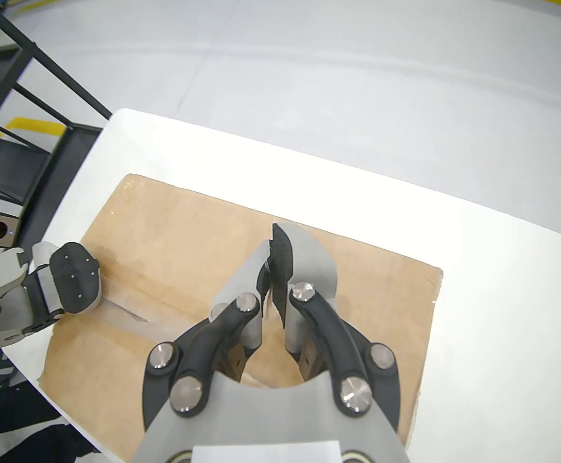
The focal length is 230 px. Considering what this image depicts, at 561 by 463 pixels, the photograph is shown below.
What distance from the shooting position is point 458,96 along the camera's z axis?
3.292ft

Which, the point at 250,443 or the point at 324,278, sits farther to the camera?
the point at 324,278

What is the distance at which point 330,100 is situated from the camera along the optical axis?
1.095m

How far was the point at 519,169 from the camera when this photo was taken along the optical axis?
0.885 m

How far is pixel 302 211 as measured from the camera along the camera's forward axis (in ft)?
1.209

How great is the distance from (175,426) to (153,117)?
0.573 meters

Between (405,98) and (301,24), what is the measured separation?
76.7 centimetres

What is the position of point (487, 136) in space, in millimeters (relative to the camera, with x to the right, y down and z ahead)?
(924, -421, 939)

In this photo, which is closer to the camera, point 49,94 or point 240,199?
point 240,199

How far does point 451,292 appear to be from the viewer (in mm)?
299

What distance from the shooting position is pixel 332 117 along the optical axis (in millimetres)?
1070

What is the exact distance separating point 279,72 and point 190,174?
106.4cm

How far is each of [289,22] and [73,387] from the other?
1751 mm

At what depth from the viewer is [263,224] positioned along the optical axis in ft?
0.656

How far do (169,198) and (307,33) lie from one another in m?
1.497

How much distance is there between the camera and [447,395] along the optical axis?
272mm

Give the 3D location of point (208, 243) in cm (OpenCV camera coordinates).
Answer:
(-6.4, 1.2, 20.1)

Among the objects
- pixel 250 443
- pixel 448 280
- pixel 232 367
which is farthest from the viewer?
pixel 448 280

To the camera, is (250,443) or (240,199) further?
(240,199)

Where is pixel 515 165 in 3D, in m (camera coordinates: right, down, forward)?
(1.007, -0.282, 0.892)

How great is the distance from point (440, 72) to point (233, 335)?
1508 mm

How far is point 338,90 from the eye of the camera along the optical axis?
110.0 centimetres

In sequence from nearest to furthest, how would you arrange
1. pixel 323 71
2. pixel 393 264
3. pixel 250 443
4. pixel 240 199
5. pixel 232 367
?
pixel 250 443, pixel 232 367, pixel 393 264, pixel 240 199, pixel 323 71
